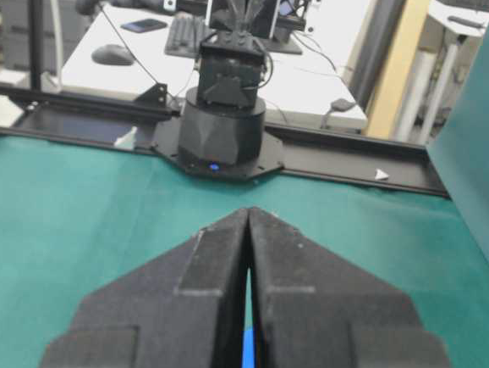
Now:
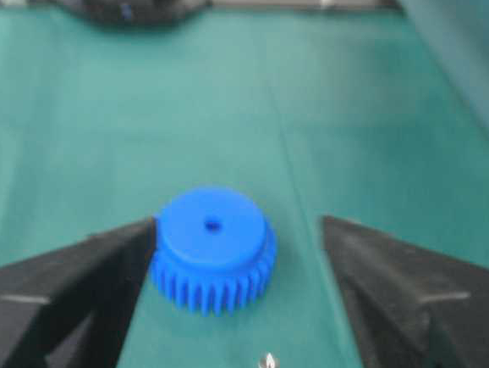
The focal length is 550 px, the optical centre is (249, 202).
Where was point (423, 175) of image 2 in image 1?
[458, 338]
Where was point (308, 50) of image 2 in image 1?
[362, 217]
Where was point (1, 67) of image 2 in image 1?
[108, 196]
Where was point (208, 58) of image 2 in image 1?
[276, 212]
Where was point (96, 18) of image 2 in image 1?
[189, 168]
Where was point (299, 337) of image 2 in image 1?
out of view
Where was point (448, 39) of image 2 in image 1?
[487, 224]
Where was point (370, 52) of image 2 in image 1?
[417, 227]
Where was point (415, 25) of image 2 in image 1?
[458, 209]
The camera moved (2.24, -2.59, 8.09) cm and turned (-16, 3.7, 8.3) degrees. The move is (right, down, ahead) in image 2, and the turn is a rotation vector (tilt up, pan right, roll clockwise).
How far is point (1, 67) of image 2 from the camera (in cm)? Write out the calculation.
In image 1: (108, 196)
Lens distortion: small
Without the rotation = (108, 196) rotated by (16, -3.7, -8.3) degrees = (52, 62)
Parallax in x = 52 - 1 = 51 px
Pixels from centre = 52 - 249 = -197 px
Depth = (focal length · move right - pixels from centre · move ahead) / parallax = (550 · 2.24 - (-197) · 8.09) / 51 = (1232 - (-1593.73)) / 51 = 2825.73 / 51 = 55.4 cm
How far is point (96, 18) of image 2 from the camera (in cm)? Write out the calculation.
In image 1: (189, 168)
Lens distortion: small
Without the rotation = (189, 168) rotated by (16, -3.7, -8.3) degrees = (132, 19)
Parallax in x = 132 - 96 = 36 px
Pixels from centre = 132 - 249 = -117 px
Depth = (focal length · move right - pixels from centre · move ahead) / parallax = (550 · 2.24 - (-117) · 8.09) / 36 = (1232 - (-946.53)) / 36 = 2178.53 / 36 = 60.5 cm
